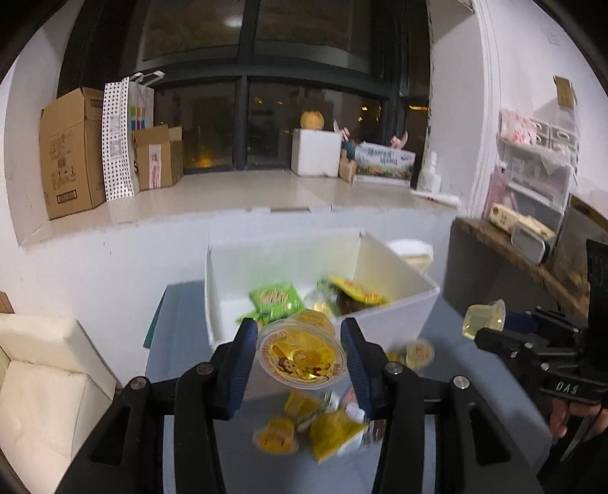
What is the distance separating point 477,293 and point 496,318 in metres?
1.182

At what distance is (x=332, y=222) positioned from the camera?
0.538 metres

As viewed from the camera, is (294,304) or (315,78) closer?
(294,304)

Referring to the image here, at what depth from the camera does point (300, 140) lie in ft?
2.521

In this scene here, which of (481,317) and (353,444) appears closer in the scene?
(481,317)

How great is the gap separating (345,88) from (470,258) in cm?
93.3

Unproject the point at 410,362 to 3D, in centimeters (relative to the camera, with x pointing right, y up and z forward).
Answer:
(15.9, -14.2, 28.6)

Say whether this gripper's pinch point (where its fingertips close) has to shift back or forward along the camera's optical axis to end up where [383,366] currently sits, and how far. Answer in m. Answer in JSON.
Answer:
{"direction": "back", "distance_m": 0.056}

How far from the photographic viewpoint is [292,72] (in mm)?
730

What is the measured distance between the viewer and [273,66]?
0.696 meters

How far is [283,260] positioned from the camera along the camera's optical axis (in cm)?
40.5

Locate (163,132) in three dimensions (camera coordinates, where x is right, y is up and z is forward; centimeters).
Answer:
(-42.4, 40.7, 55.0)

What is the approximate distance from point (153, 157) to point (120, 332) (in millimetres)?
551

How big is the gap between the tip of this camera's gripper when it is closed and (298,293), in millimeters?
305

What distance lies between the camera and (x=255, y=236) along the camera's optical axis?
500 mm

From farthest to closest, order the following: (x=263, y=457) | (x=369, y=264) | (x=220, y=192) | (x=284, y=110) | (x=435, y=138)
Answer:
(x=284, y=110), (x=435, y=138), (x=220, y=192), (x=369, y=264), (x=263, y=457)

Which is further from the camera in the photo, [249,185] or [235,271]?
[249,185]

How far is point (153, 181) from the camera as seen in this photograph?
0.630 metres

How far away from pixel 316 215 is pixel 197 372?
18.80 inches

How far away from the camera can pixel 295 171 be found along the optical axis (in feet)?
2.832

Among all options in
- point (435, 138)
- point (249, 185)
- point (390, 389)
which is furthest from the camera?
point (435, 138)

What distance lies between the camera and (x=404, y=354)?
1.000 feet

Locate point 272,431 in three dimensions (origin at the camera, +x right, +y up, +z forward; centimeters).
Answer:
(-2.7, -16.9, 19.0)

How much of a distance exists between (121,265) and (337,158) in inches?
31.46

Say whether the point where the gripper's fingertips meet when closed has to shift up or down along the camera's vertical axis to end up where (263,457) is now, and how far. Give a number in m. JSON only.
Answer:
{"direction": "down", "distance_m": 0.176}

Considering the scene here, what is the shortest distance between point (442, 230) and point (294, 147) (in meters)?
0.629

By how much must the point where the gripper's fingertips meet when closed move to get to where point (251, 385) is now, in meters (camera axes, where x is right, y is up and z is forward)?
(-0.053, -0.102, 0.102)
